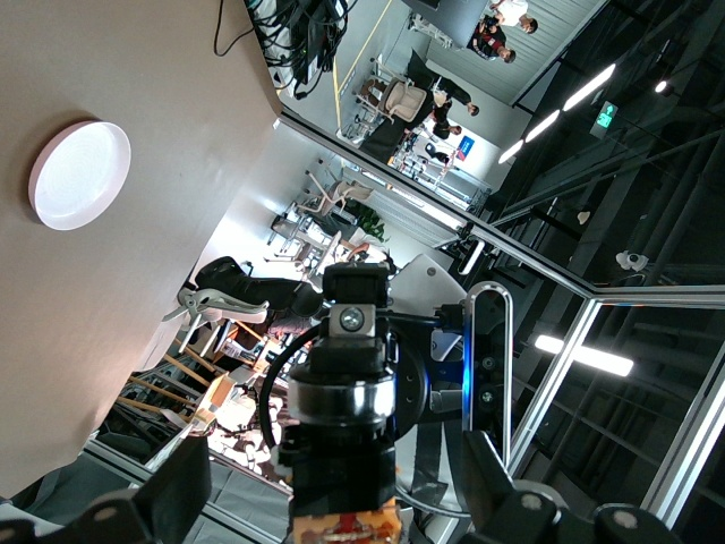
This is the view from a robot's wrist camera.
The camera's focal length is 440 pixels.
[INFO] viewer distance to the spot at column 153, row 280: 113.7 centimetres
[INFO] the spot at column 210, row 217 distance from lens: 129.1 centimetres
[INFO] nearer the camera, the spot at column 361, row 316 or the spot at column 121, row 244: the spot at column 361, row 316
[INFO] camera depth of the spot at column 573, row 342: 132.0 centimetres
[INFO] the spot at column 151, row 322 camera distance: 128.1 centimetres
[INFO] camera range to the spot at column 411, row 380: 30.9 centimetres
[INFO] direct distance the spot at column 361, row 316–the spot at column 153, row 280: 104.3 centimetres
